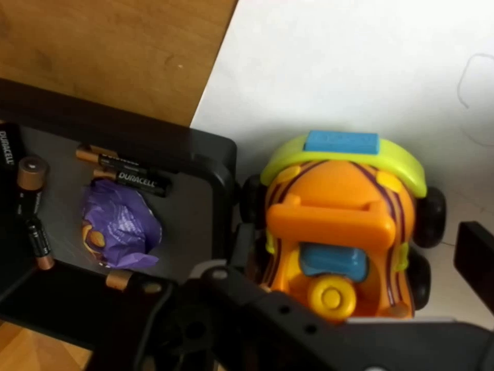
Width across the purple wrapper, please. I need it in centimetres. No need to be exact.
roughly 4 cm
Which lies at a shorter distance from the camera: the car or the black box?
the car
Estimate the distance that separates the purple wrapper at (120, 221) and the black box at (187, 221). I need it in centimetres. No need to be exact.
roughly 4 cm
What depth would a depth sensor at the camera report for the purple wrapper in centimetres? No need to be exact.
roughly 22 cm
